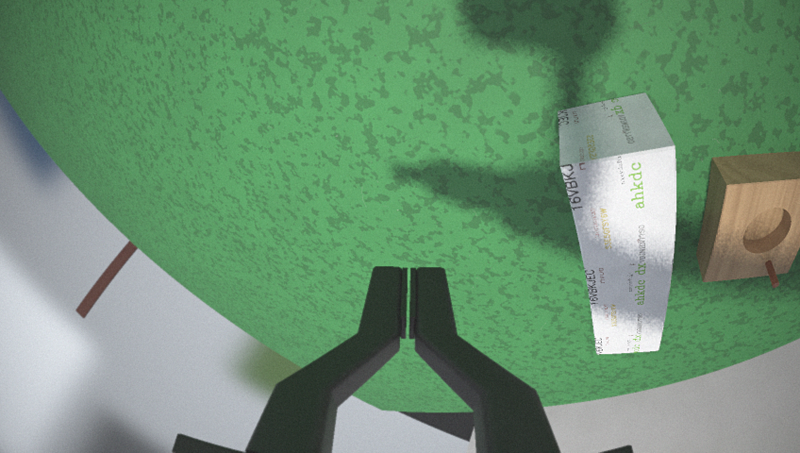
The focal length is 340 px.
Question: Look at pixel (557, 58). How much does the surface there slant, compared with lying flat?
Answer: Approx. 0 degrees

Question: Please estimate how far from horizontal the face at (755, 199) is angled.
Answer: Approx. 0 degrees

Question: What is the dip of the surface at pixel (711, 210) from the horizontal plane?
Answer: Approx. 90 degrees

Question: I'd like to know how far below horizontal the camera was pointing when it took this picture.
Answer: Approx. 39 degrees

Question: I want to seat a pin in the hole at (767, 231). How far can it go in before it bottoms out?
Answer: Approx. 0.4 inches

